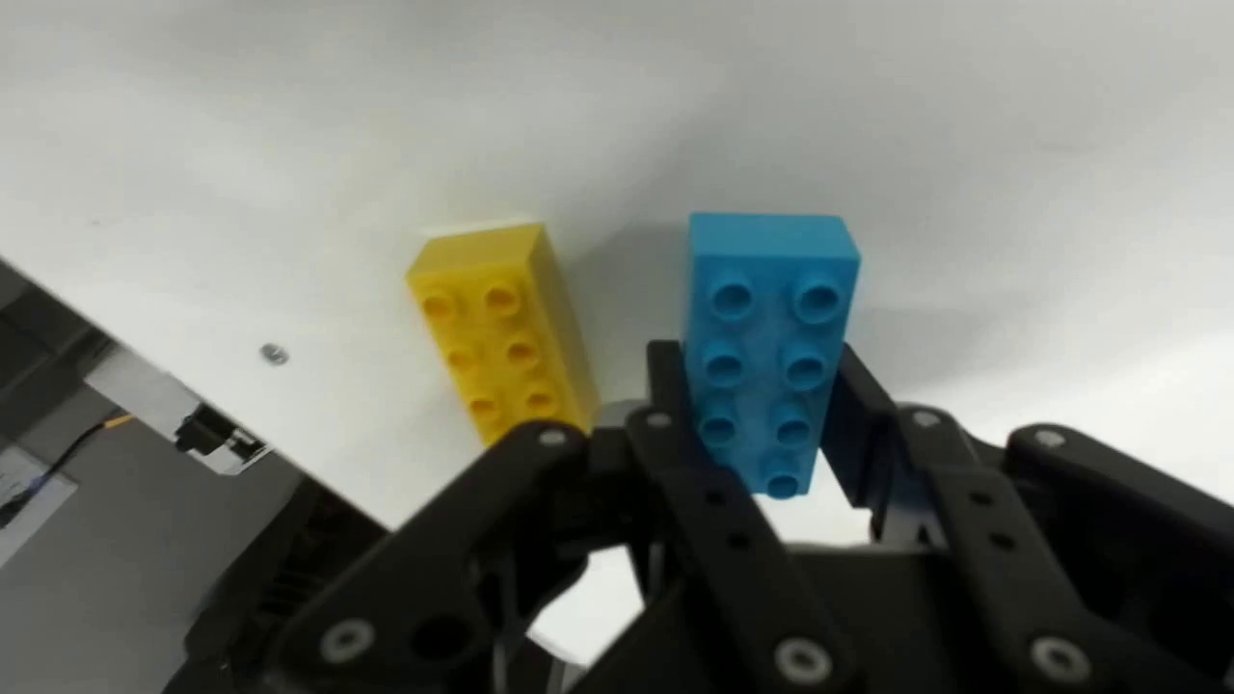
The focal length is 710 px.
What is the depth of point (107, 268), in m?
0.20
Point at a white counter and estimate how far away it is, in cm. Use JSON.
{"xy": [241, 164], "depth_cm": 17.7}
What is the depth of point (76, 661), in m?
0.90
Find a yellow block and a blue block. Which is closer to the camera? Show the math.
Yellow block: at (502, 328), depth ~ 16.6 cm
Blue block: at (771, 289), depth ~ 13.8 cm
Compare the depths: 13.8 < 16.6
Closer: blue block
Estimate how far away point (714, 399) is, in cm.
15.3
